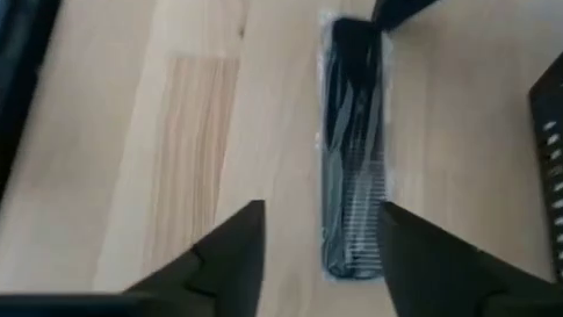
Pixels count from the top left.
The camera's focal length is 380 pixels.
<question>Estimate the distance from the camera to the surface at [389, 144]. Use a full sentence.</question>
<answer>As far as I can tell, the surface at [389, 144] is 177 mm from the camera.</answer>
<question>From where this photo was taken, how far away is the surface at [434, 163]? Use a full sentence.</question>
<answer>The range from the camera to the surface at [434, 163] is 176 mm.</answer>
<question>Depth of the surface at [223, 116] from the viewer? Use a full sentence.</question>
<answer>The z-distance from the camera to the surface at [223, 116] is 180 mm.</answer>
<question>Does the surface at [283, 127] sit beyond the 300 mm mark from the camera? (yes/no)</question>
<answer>no</answer>
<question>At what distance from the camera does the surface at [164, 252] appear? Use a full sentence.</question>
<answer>The estimated depth of the surface at [164, 252] from the camera is 165 mm.</answer>
